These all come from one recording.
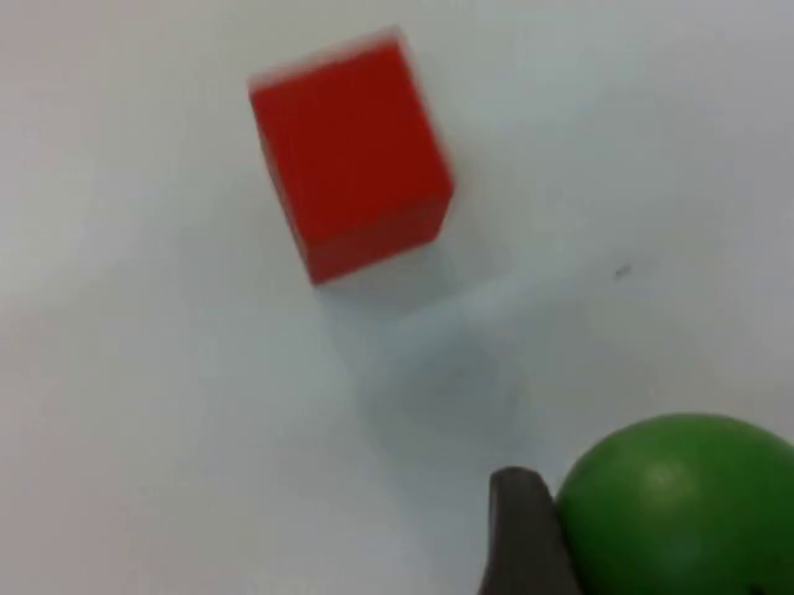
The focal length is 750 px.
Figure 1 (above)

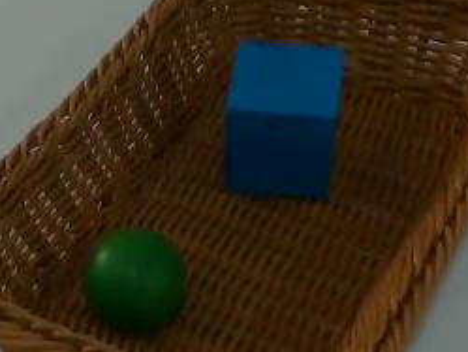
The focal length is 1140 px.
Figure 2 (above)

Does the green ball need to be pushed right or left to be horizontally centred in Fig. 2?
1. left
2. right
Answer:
2
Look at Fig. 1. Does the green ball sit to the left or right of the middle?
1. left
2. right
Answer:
2
